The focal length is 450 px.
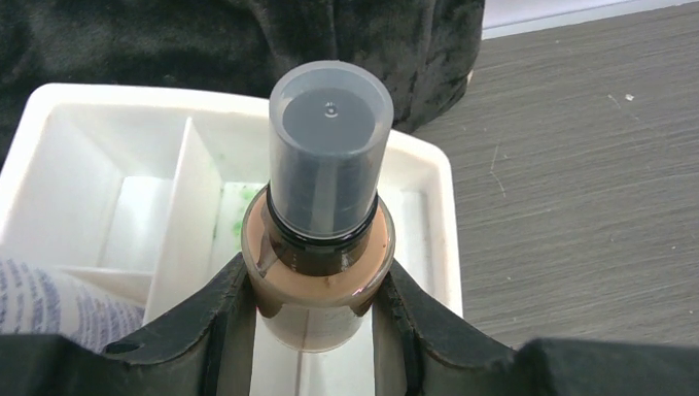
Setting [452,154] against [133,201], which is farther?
[452,154]

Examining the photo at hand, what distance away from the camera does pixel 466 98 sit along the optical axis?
486 millimetres

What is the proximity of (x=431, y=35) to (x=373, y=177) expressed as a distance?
26.4 centimetres

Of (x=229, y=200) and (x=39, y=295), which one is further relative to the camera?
(x=229, y=200)

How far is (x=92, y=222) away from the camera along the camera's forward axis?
0.188 m

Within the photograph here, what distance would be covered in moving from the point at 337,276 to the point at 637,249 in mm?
415

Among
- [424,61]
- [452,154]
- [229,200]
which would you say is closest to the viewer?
[229,200]

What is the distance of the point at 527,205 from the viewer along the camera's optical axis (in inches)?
17.21

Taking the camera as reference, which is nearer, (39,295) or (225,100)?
(39,295)

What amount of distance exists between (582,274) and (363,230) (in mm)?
379

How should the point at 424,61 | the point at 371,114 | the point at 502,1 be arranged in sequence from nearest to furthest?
the point at 371,114 → the point at 424,61 → the point at 502,1

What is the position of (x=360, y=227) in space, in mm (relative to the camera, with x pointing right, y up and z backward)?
(2, -6, -97)

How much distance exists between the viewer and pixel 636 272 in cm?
41.4

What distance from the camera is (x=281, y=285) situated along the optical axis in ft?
0.343

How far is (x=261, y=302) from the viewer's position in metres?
0.120

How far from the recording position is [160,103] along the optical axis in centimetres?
16.8

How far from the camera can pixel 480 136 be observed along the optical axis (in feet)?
1.530

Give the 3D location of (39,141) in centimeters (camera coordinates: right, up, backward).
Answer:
(-11.5, 2.1, -15.6)

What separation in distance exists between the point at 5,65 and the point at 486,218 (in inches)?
15.03

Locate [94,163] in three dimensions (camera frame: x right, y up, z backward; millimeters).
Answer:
(-113, 15, -189)

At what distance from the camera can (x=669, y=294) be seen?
1.335 ft

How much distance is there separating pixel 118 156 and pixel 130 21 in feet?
0.217

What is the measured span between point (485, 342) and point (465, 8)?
29.9 centimetres
